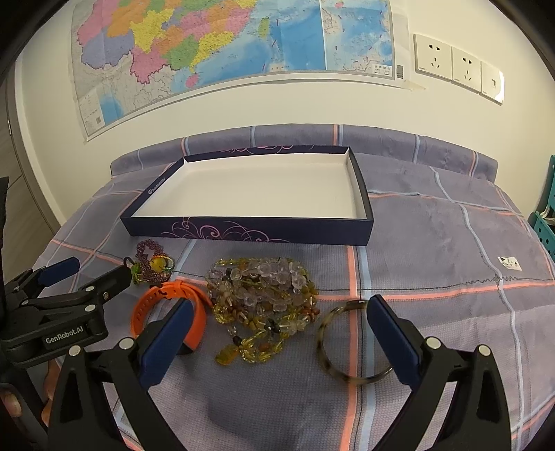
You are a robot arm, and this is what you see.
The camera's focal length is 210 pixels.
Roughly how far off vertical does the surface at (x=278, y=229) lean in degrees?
2
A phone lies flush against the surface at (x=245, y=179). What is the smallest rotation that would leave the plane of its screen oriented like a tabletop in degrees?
2
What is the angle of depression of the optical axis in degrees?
39
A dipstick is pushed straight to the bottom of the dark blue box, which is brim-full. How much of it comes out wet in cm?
2.8
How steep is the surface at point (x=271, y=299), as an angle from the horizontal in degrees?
12
